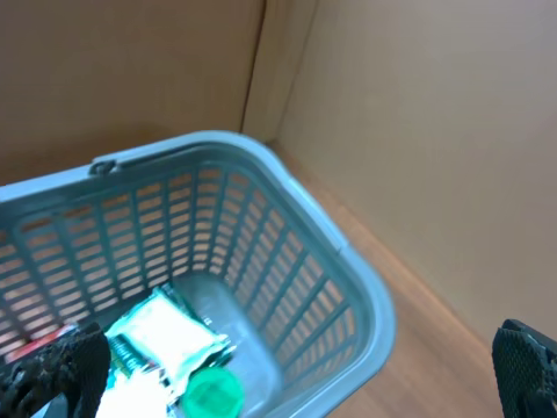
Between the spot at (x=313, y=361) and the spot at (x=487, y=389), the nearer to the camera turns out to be the spot at (x=313, y=361).
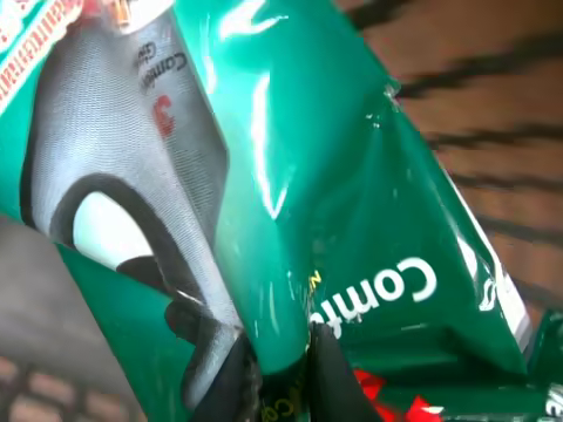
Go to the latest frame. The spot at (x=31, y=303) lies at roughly 23 centimetres from the camera.
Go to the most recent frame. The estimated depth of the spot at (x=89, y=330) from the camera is 24 centimetres.
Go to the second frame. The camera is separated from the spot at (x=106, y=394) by 24 centimetres.
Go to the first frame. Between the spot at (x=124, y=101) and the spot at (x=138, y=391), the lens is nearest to the spot at (x=138, y=391).
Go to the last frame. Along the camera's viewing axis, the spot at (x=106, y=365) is 24 centimetres out.
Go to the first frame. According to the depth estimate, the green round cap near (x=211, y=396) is 46 centimetres from the camera.
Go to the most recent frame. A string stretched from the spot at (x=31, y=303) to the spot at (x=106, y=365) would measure 6 centimetres.
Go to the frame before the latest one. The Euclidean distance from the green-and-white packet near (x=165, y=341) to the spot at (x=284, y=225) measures 22 centimetres.
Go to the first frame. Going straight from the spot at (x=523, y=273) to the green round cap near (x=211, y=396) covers 48 centimetres.
